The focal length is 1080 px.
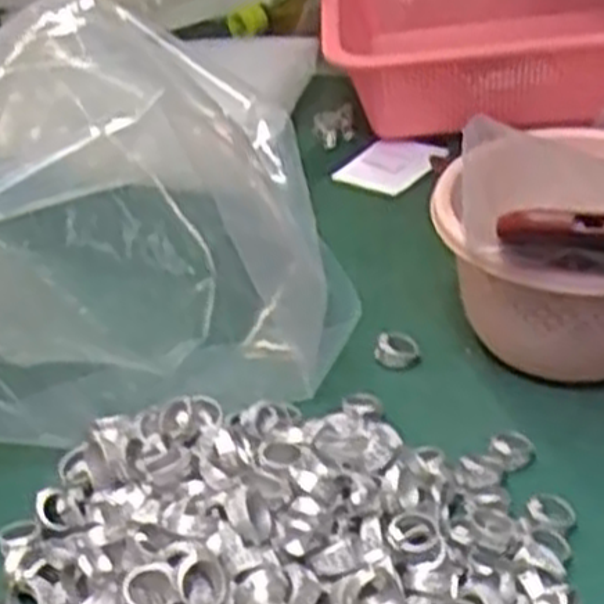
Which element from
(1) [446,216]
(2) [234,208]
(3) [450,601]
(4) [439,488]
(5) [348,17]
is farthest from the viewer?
(5) [348,17]

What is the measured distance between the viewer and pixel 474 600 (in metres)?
0.423

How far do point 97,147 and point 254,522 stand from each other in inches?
7.35

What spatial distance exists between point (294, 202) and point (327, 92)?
0.270 meters

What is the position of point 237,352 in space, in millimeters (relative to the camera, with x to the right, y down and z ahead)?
(-35, 27, 581)

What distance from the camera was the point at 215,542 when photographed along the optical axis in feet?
1.365

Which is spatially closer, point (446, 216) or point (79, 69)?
point (446, 216)

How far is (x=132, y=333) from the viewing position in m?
0.621

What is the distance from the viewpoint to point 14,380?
523mm

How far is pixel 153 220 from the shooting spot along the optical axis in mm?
618

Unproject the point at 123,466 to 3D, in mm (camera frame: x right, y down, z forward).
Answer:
(-81, 74, 484)

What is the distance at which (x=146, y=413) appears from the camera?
0.518m

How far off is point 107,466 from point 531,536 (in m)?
0.191

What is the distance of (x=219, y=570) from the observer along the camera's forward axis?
15.96 inches

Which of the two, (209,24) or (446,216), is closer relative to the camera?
(446,216)

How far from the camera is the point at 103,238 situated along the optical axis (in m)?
0.641

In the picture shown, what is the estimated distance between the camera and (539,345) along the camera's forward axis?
0.547 metres

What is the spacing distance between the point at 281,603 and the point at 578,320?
21.8cm

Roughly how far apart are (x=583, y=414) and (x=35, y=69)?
0.375m

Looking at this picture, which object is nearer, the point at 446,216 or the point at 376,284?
the point at 446,216

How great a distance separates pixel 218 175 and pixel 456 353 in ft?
0.544

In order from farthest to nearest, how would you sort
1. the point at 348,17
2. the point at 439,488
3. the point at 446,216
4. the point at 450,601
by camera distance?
the point at 348,17 → the point at 446,216 → the point at 439,488 → the point at 450,601

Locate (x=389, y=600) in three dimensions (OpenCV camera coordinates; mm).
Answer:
(32, 109, 390)
